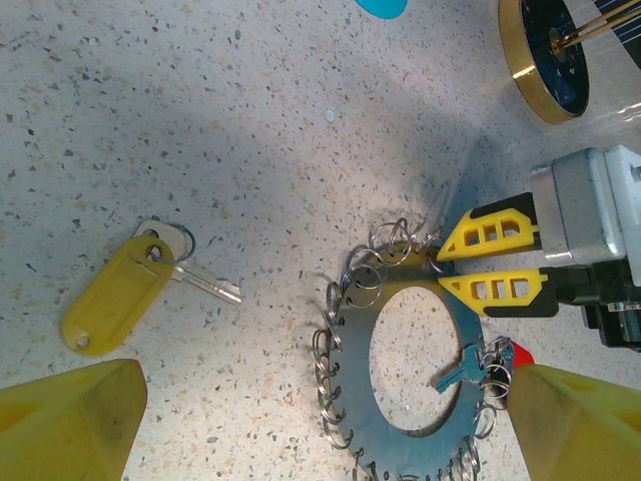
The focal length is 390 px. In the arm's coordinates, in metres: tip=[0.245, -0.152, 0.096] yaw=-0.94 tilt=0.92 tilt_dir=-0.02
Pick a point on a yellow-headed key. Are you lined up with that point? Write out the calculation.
Yellow-headed key: pixel (119, 293)
Spot straight below the gripper: (197, 358)
Error right in the image ~ -0.032 m
Error up in the image ~ 0.024 m
Image right, in the arm's axes = (cos(yaw), sin(yaw)) = (cos(-0.94), sin(-0.94)) = (0.590, -0.808)
Image up, in the arm's axes = (-sin(yaw), cos(yaw)) = (0.808, 0.590)
Move = error right * image right + error up * image up = -0.032 * (0.590, -0.808) + 0.024 * (0.808, 0.590) = (0.001, 0.040) m
New position = tip + move = (0.245, -0.152) + (0.001, 0.040) = (0.246, -0.112) m
Distance to move = sqrt(0.001**2 + 0.040**2) = 0.040 m
Lined up (within 0.02 m)? 0.040 >= 0.02, so no
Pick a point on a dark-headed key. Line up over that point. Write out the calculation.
Dark-headed key: pixel (459, 374)
Spot straight below the gripper: (197, 358)
Error right in the image ~ 0.171 m
Error up in the image ~ -0.018 m
Image right, in the arm's axes = (cos(yaw), sin(yaw)) = (cos(-0.94), sin(-0.94)) = (0.590, -0.808)
Image up, in the arm's axes = (-sin(yaw), cos(yaw)) = (0.808, 0.590)
Move = error right * image right + error up * image up = 0.171 * (0.590, -0.808) + (-0.018) * (0.808, 0.590) = (0.086, -0.149) m
New position = tip + move = (0.245, -0.152) + (0.086, -0.149) = (0.331, -0.301) m
Distance to move = sqrt(0.086**2 + (-0.149)**2) = 0.172 m
Already lined up (within 0.02 m)? 0.172 >= 0.02, so no
